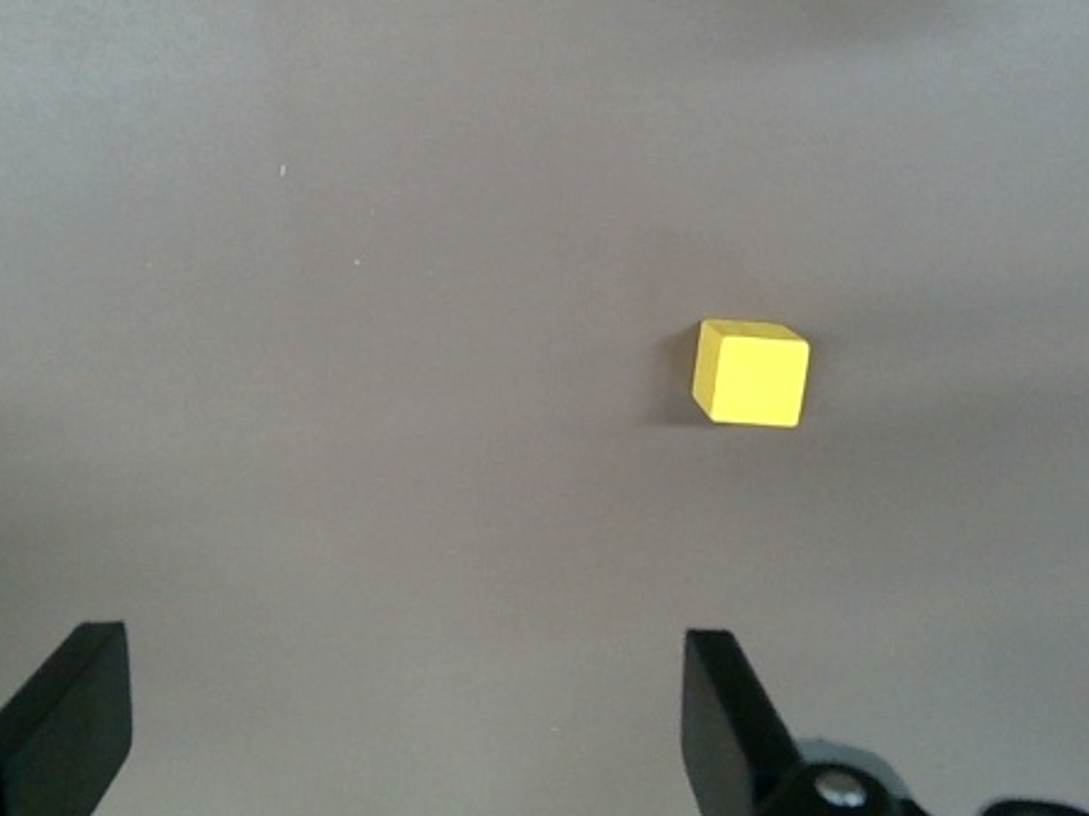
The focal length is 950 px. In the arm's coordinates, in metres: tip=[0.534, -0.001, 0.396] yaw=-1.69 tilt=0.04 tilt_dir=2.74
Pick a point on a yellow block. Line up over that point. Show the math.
Yellow block: pixel (750, 367)
Going straight down, the gripper lands at: (460, 303)
Gap right in the picture ≈ 0.159 m
Gap up in the picture ≈ -0.030 m
Picture right, in the arm's axes = (cos(yaw), sin(yaw)) = (cos(-1.69), sin(-1.69)) = (-0.119, -0.993)
Picture up, in the arm's axes = (-sin(yaw), cos(yaw)) = (0.993, -0.119)
Move = gap right × picture right + gap up × picture up = 0.159 × (-0.119, -0.993) + (-0.030) × (0.993, -0.119) = (-0.049, -0.154) m
Goal = tip + move = (0.534, -0.001) + (-0.049, -0.154) = (0.485, -0.155) m
Distance to move = √((-0.049)² + (-0.154)²) = 0.162 m
Lined up to begin with (within 0.02 m)? 0.162 ≥ 0.02, so no
